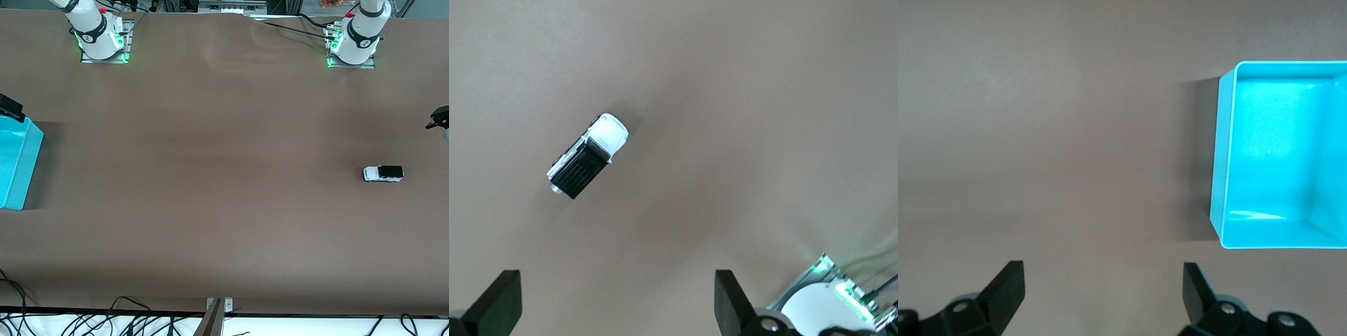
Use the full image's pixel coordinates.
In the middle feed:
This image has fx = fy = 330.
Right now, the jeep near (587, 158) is 29.2 cm from the gripper tips.
